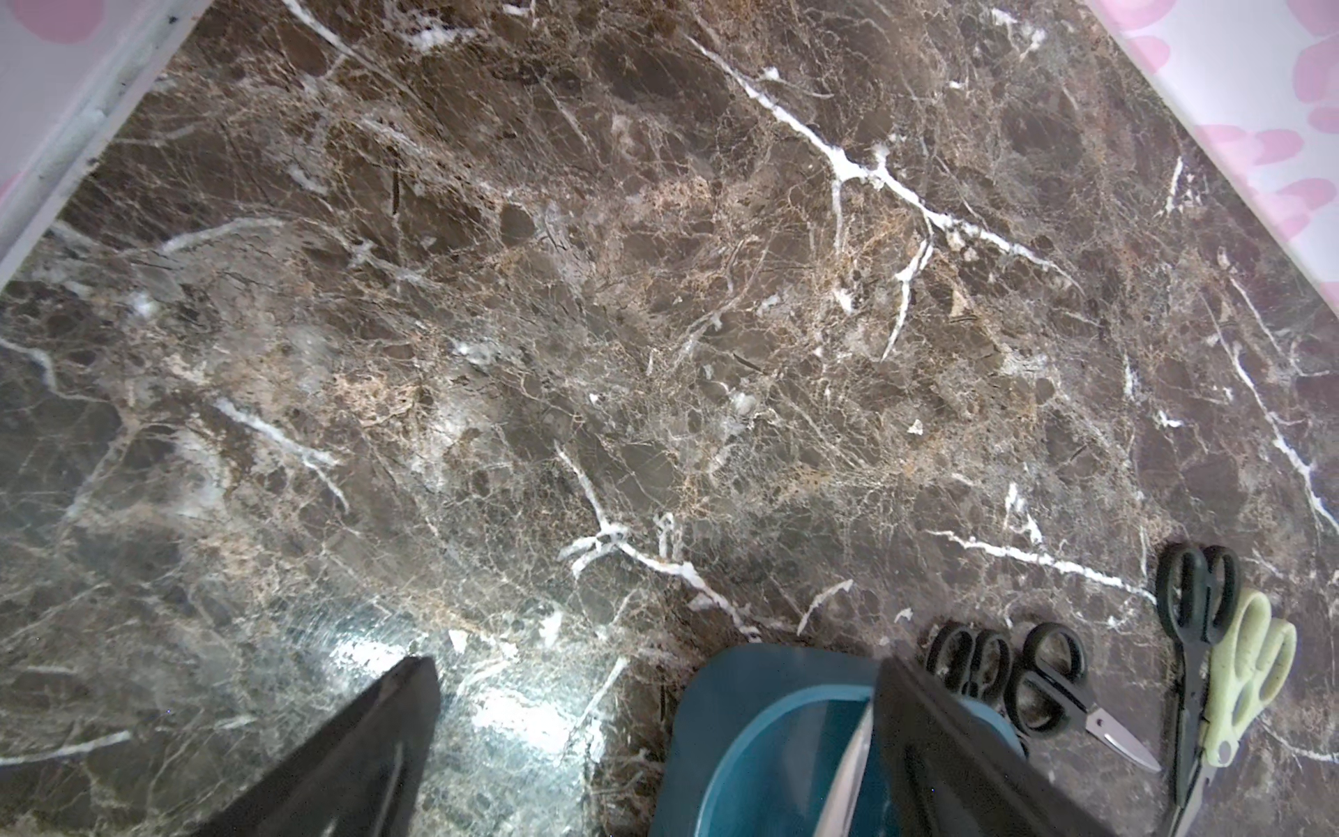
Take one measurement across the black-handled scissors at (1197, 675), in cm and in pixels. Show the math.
Physical size ~ 14.9 cm
Endpoints: (1197, 548), (1197, 759)
Apparent size = 759 - 548 = 211 px
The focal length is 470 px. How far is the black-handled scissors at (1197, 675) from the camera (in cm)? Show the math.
Depth = focal length * physical size / apparent size = 470 * 14.9 / 211 = 33.2 cm
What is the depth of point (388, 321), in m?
0.197
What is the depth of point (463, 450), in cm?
20.5
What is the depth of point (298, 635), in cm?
19.0
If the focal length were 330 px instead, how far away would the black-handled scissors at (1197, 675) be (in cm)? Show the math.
Depth = focal length * physical size / apparent size = 330 * 14.9 / 211 = 23.3 cm
